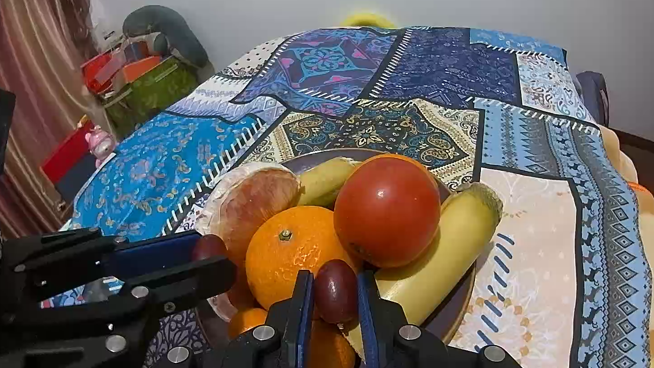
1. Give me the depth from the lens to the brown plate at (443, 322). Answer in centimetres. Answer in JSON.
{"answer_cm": 13.2}
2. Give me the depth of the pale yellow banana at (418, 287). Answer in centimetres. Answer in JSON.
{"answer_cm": 12.5}
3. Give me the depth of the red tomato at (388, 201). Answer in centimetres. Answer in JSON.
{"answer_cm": 10.8}
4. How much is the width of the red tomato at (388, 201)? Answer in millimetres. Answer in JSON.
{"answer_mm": 45}
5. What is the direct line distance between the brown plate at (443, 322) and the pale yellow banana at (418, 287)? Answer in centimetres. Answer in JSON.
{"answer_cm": 3.0}
